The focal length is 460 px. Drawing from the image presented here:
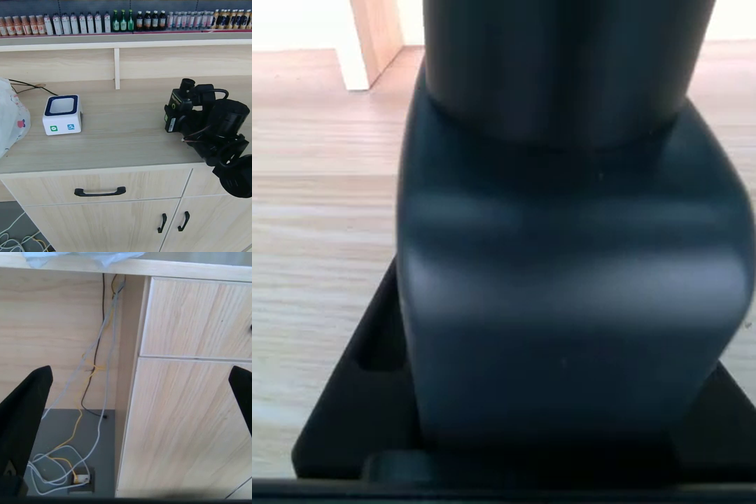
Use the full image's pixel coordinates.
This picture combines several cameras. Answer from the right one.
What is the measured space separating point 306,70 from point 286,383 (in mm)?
309

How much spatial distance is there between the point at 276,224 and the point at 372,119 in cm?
11.3

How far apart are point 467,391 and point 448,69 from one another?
40 millimetres

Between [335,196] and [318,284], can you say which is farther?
[335,196]

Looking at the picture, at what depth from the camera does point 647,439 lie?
7.0 centimetres

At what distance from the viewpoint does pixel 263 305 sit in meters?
0.191

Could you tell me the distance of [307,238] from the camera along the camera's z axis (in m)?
0.225

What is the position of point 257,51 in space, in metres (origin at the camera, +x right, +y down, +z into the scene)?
(-0.233, -0.190, 0.420)

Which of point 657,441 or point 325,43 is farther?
point 325,43

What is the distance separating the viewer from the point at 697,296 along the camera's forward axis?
5.1cm

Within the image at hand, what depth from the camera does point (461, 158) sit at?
0.173 feet

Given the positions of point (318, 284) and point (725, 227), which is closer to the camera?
point (725, 227)

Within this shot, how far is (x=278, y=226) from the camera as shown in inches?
9.19

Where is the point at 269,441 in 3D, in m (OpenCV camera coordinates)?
(-0.076, 0.061, 0.144)

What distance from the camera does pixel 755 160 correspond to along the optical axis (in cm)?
25.2

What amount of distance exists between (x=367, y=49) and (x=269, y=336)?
24.3cm

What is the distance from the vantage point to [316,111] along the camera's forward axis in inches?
12.80
